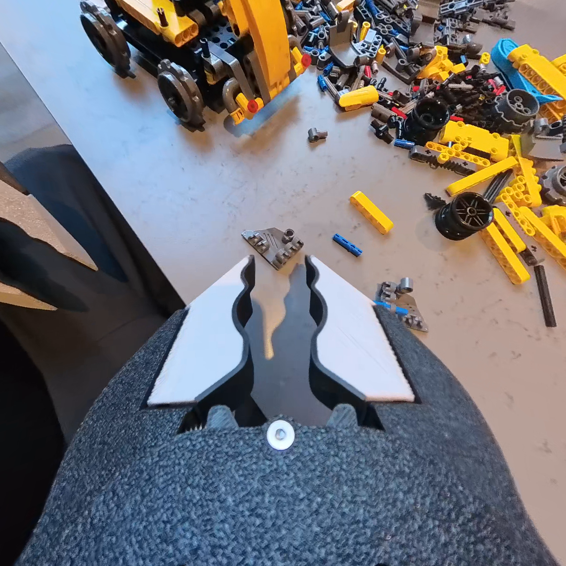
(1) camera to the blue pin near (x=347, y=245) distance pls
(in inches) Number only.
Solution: 6.9
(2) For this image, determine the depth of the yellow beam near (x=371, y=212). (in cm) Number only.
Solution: 18.1
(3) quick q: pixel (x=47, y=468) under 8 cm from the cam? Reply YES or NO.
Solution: NO
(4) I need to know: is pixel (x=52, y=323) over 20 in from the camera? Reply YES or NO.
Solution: NO
